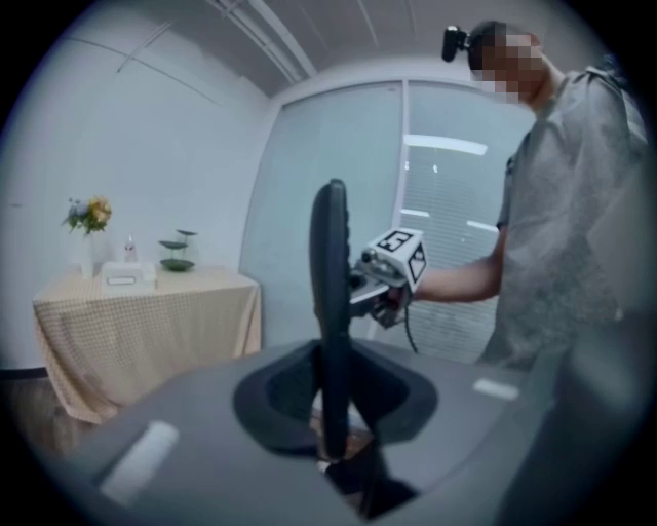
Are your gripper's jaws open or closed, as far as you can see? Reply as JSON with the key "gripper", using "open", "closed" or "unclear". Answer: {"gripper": "unclear"}
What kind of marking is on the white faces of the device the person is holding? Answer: Black-and-white square marker patterns
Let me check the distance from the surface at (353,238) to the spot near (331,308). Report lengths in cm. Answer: about 74.1 centimetres
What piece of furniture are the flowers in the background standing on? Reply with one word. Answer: Table
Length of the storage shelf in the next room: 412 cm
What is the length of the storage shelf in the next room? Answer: 412 cm
